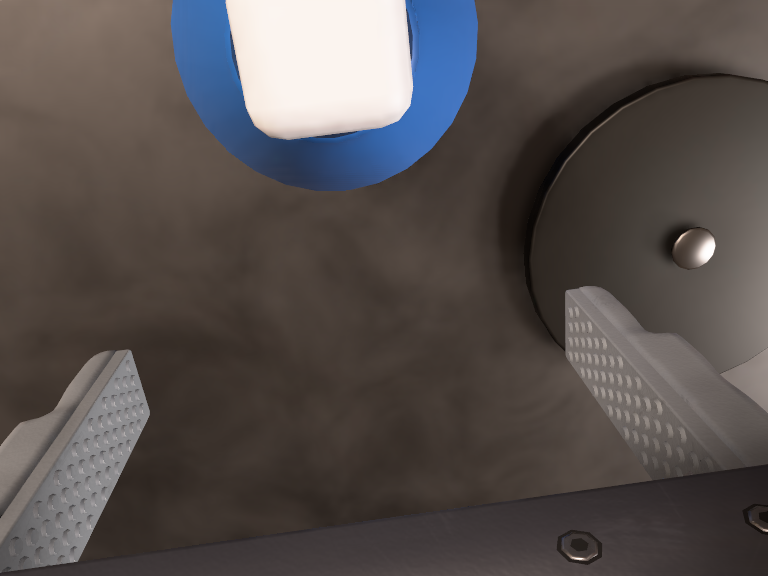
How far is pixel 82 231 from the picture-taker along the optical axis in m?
0.257

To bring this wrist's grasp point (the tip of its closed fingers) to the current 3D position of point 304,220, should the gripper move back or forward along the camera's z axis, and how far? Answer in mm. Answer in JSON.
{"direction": "forward", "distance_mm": 99}

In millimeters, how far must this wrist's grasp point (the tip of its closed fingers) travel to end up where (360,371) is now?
130

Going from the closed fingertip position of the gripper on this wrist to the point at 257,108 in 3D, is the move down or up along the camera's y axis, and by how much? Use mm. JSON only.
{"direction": "up", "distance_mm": 45}

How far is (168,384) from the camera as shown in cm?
28.7

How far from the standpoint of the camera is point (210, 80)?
13.5cm

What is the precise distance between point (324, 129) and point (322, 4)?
19mm

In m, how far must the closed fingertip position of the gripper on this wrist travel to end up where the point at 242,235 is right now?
0.119

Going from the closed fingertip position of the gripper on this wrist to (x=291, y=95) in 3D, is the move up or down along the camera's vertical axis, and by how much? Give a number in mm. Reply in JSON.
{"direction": "up", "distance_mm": 47}

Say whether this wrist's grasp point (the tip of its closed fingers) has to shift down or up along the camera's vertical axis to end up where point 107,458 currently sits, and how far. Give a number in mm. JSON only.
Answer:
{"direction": "down", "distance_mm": 20}

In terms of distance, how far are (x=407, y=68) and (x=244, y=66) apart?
2.6cm

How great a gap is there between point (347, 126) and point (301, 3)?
2.0 cm

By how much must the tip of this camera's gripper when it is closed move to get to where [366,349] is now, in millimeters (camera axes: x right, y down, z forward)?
(0, 12, 124)

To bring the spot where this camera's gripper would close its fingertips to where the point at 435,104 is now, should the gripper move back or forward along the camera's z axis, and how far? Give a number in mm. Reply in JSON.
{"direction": "back", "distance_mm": 22}

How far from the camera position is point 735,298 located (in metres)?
0.278

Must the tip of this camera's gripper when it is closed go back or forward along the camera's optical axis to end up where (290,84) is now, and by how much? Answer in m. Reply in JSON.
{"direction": "back", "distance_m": 0.066}

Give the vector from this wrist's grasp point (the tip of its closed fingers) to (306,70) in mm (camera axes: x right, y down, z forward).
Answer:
(-4, -50, -66)

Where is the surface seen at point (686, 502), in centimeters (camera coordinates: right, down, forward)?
(3.5, 2.4, 7.1)

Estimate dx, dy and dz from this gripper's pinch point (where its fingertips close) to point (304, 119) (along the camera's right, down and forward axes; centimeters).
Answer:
(-0.5, -4.4, -6.3)

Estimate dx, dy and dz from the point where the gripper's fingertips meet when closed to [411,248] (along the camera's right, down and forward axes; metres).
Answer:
(0.020, -0.034, 0.107)
